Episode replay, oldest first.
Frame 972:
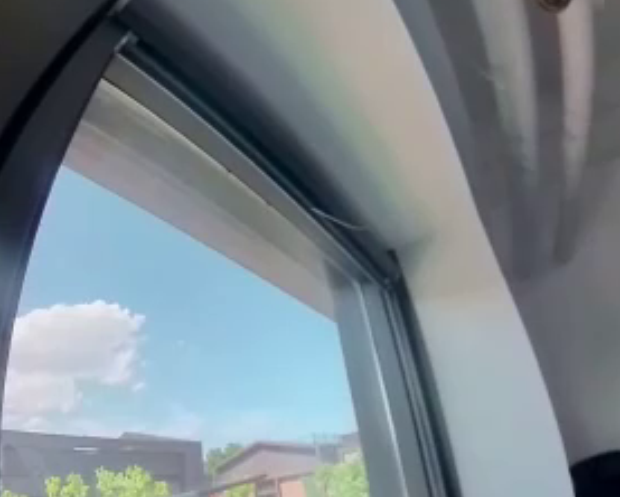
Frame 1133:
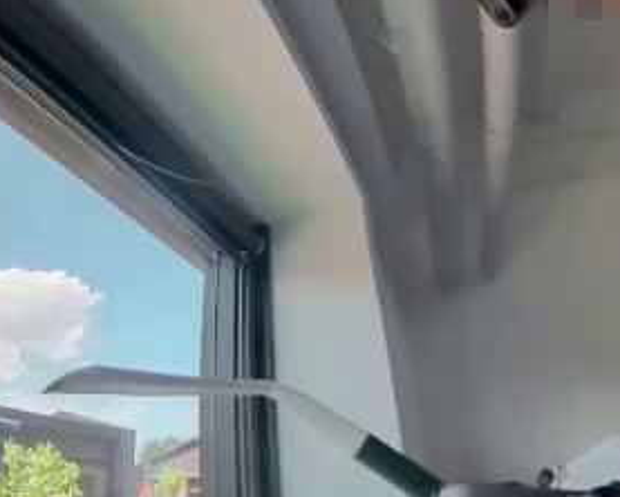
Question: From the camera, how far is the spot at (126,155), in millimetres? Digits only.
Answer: 539

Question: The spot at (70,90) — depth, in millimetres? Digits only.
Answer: 447

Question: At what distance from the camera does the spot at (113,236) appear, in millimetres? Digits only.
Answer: 644

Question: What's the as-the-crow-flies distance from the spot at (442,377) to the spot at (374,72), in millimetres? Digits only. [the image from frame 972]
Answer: 661

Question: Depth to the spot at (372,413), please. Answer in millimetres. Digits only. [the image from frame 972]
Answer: 731

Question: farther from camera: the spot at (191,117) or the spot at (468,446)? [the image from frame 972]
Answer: spot at (468,446)

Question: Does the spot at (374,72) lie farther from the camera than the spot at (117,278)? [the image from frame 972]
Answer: Yep.

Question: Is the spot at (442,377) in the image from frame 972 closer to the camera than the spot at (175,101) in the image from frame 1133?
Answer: Nope.

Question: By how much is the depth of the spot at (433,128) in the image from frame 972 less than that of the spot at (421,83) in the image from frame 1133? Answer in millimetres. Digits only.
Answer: 183

